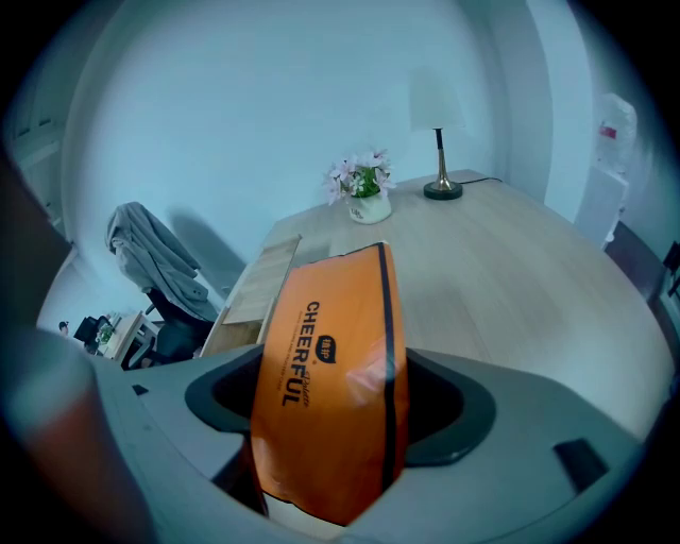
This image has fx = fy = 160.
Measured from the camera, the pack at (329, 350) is 0.086 m away.
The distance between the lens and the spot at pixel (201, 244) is 0.872 m.
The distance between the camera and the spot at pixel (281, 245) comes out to 0.361 m.
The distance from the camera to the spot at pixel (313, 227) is 0.556 m.
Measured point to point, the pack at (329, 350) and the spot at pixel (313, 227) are 0.517 m apart.
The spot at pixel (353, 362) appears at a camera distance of 0.079 m.
